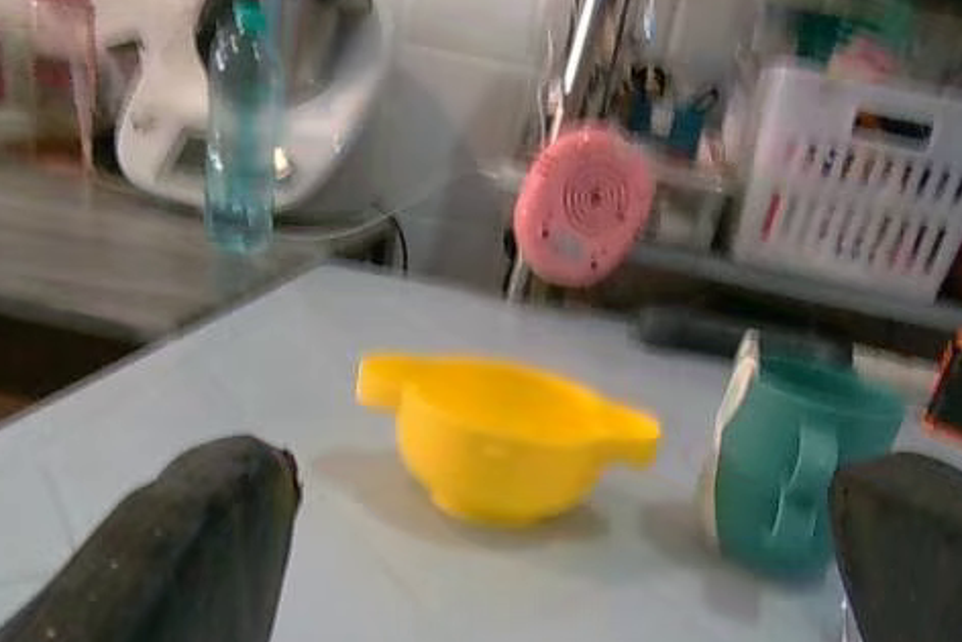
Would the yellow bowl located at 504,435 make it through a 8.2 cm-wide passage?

nope

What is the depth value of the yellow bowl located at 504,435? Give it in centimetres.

Roughly 34.1 cm from the viewpoint.

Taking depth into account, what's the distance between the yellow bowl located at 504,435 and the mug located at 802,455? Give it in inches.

About 4.8 in.

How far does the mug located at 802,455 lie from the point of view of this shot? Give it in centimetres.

34.0 cm.

